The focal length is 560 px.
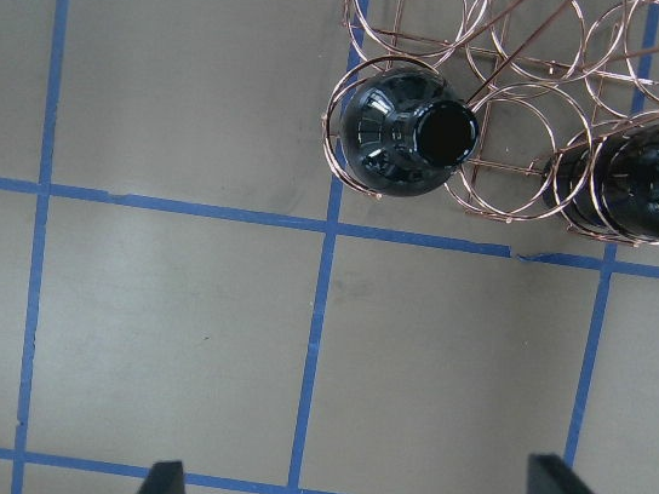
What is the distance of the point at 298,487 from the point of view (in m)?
0.495

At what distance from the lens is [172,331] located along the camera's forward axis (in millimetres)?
481

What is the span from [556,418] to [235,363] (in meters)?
0.285

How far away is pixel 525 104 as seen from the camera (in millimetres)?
458

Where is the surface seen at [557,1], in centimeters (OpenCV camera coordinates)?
(18.5, -19.9, 46.8)

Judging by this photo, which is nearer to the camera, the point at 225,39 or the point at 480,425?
the point at 225,39

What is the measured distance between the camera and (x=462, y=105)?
0.715ft

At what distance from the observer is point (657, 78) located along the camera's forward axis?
1.561 ft

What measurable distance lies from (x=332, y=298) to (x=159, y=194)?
171 mm

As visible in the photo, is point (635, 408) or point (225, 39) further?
point (635, 408)

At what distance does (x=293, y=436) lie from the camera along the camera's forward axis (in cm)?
49.1

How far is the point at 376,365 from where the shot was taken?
488mm

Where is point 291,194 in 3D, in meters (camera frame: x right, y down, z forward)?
(-0.032, -0.044, 0.475)

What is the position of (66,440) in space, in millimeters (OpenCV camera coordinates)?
(-234, 171, 487)

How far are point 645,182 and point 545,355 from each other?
0.210m

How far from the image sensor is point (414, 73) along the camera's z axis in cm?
30.8

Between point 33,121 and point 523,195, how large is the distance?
41.4 cm

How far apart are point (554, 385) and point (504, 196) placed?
6.72 inches

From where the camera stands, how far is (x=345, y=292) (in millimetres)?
483

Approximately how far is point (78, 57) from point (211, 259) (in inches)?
7.83
